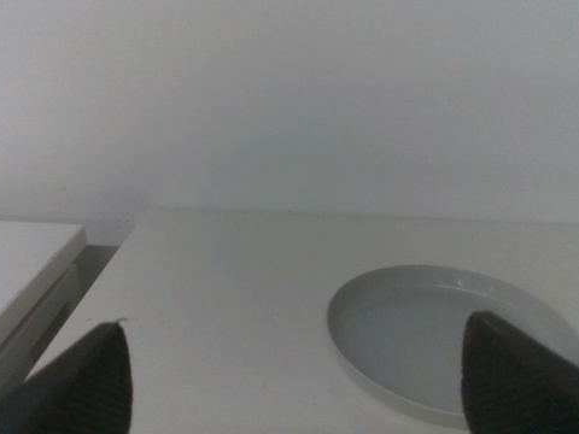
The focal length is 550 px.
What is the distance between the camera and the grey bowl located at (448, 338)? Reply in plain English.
The estimated depth of the grey bowl located at (448, 338) from the camera is 44.3 centimeters.
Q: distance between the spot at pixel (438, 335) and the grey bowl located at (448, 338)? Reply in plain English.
As the crow flies, the spot at pixel (438, 335) to the grey bowl located at (448, 338) is 0.8 centimeters.
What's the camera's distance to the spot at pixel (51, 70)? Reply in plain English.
The camera is separated from the spot at pixel (51, 70) by 59.3 centimeters.
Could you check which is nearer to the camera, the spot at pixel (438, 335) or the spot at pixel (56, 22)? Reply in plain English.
Of the two, the spot at pixel (438, 335) and the spot at pixel (56, 22), the one nearest the camera is the spot at pixel (438, 335).
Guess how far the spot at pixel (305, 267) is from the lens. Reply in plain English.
Along the camera's viewing axis, the spot at pixel (305, 267) is 54.2 centimeters out.
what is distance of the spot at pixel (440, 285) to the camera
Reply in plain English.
The spot at pixel (440, 285) lies at roughly 50.6 centimeters from the camera.
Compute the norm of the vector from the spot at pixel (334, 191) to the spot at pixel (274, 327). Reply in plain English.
Straight-line distance, the spot at pixel (334, 191) to the spot at pixel (274, 327): 23.9 centimeters.
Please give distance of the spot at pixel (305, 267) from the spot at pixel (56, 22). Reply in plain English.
The estimated distance from the spot at pixel (56, 22) to the spot at pixel (305, 267) is 36.4 centimeters.
